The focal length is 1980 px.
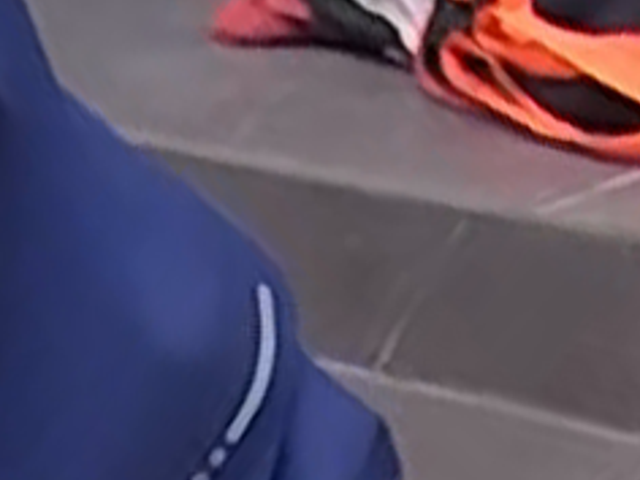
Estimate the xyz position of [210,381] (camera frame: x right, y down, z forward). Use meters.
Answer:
(-0.019, 0.025, 0.356)

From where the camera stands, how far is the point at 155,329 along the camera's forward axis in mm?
340

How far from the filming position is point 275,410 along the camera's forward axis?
378 mm

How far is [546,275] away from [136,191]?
3.021 ft

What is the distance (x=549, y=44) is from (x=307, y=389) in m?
1.08

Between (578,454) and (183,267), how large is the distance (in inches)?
37.92

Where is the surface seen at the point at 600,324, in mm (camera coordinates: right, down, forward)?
(174, 52, 1224)

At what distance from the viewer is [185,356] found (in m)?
0.35

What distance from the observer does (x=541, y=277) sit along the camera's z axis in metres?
1.26

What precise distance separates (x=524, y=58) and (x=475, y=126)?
0.200ft

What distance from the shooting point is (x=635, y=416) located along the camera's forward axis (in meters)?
1.22

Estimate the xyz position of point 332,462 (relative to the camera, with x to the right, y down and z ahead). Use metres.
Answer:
(0.002, 0.043, 0.382)

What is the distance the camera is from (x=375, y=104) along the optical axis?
1.55 meters

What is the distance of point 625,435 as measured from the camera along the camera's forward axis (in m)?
1.26

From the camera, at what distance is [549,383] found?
4.239 feet

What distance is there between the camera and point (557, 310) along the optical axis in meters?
1.26
